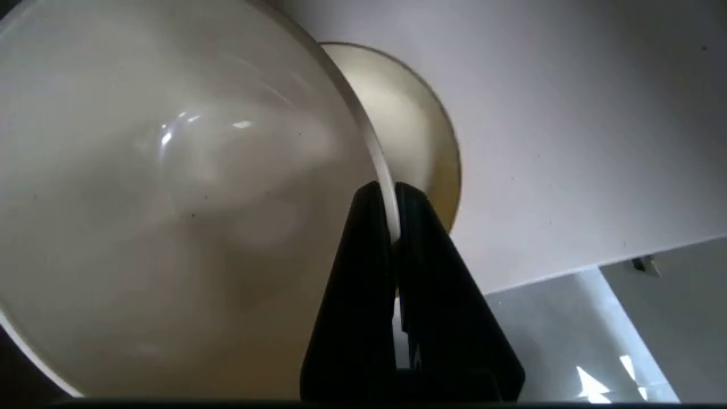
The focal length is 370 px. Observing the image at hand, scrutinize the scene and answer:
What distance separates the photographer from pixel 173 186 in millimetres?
184

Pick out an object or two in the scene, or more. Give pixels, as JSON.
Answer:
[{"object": "cream bowl", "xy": [170, 170]}]
